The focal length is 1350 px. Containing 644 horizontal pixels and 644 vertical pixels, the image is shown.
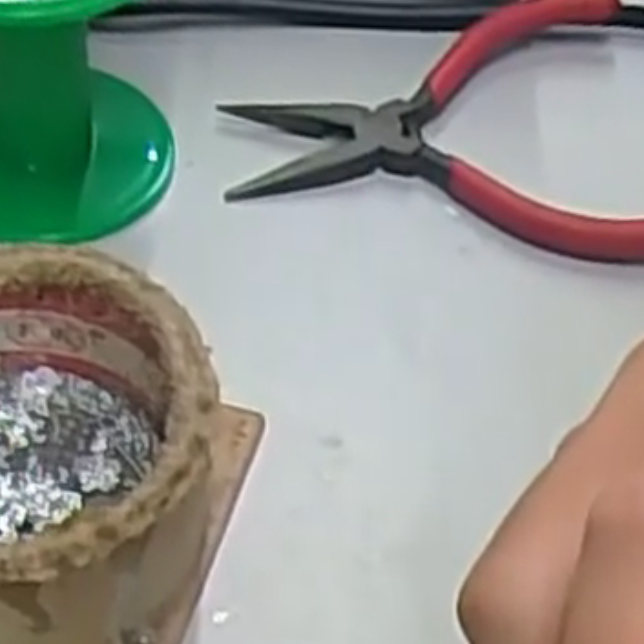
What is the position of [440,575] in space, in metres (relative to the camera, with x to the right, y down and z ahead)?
(0.026, 0.055, 0.289)

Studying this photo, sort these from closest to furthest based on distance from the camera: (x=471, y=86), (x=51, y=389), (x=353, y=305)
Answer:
(x=51, y=389)
(x=353, y=305)
(x=471, y=86)

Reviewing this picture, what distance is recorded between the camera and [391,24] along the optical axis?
418 mm

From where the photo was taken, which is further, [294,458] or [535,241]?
[535,241]

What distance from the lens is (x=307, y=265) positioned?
0.352m

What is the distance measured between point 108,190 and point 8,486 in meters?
0.103

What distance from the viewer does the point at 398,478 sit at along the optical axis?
31.0 cm

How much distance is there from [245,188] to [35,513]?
0.385 ft

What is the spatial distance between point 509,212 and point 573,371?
51mm

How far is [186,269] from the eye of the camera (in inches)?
13.65

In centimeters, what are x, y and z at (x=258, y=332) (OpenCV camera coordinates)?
(-1.6, 0.3, 33.4)

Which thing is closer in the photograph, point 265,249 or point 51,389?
point 51,389

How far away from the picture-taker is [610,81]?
0.414 metres

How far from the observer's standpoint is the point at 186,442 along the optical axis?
25.7cm

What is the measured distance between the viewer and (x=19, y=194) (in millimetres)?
353

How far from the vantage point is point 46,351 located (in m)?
0.310

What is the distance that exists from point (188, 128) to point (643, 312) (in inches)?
5.29

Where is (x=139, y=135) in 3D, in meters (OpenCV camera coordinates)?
(-0.050, -0.051, 0.371)

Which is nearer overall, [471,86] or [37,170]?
[37,170]

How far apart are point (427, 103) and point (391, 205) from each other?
34mm

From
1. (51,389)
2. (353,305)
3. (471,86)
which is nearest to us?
(51,389)

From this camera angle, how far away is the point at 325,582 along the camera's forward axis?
11.31 inches

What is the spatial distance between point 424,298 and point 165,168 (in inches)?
3.15
